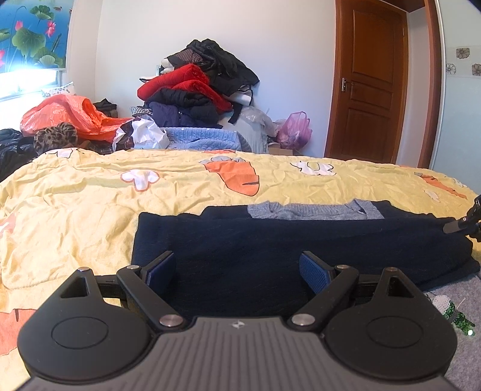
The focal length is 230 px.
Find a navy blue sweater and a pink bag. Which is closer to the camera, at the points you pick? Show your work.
Navy blue sweater: at (301, 241), depth ≈ 20.1 cm
Pink bag: at (295, 129), depth ≈ 185.0 cm
Depths: 20.1 < 185.0
Closer: navy blue sweater
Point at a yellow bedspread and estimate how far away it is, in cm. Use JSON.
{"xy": [90, 204], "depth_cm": 25.6}
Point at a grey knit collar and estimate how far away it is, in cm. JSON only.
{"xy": [313, 210], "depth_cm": 29.7}
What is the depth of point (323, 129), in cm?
216.8
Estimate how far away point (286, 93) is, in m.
2.04
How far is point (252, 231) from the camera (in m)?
0.21
